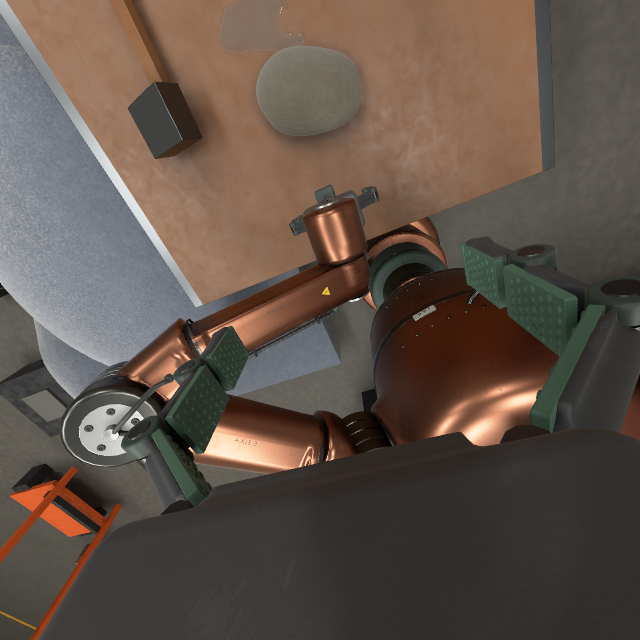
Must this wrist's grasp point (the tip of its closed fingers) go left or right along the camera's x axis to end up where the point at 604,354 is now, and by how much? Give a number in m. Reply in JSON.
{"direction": "right", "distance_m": 0.056}

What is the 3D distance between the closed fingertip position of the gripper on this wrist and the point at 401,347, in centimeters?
39.1

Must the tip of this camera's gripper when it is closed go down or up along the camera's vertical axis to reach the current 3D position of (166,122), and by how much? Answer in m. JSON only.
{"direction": "up", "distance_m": 0.387}

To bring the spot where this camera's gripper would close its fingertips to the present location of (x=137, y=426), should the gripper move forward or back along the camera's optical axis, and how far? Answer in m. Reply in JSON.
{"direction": "back", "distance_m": 0.055}

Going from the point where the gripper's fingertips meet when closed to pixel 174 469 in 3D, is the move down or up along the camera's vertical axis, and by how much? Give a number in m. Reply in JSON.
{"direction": "down", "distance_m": 0.054}

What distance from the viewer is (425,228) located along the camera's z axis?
1373 mm

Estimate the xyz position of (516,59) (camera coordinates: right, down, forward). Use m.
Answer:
(0.399, -0.529, 0.581)

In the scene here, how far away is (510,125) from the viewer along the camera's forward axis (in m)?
0.632

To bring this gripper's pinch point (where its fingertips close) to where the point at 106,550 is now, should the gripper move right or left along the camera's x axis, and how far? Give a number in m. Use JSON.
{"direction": "left", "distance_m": 0.051}

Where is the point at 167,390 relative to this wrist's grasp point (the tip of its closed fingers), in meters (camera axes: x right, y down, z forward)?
(-0.196, 0.093, 0.171)

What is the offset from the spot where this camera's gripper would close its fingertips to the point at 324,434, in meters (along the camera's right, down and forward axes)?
(-0.007, 0.186, 0.275)

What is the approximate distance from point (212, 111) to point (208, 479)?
2912mm

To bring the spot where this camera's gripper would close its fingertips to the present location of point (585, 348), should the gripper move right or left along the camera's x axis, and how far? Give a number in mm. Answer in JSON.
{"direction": "right", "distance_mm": 50}

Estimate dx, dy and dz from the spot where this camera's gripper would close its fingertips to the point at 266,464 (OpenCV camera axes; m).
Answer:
(-0.089, 0.212, 0.233)

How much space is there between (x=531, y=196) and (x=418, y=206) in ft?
3.896

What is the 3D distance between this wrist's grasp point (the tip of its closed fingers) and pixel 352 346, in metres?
1.782

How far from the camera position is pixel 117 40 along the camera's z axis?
1.922 feet

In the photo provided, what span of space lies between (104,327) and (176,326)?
1.102 m

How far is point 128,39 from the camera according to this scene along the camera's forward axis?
1.868 ft

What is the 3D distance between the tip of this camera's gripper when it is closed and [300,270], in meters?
1.358
